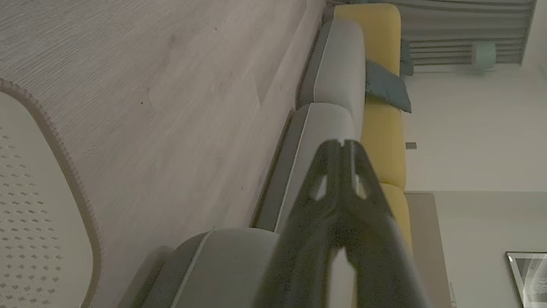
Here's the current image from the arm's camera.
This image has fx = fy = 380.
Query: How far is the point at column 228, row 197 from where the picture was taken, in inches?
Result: 52.8 in.
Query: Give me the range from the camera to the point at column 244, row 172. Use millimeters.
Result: 1479 mm.
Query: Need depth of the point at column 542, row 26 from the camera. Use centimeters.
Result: 353.4 cm.
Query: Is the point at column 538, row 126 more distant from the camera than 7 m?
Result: No.
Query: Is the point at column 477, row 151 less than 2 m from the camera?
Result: No.
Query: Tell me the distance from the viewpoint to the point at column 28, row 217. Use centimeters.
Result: 51.5 cm.
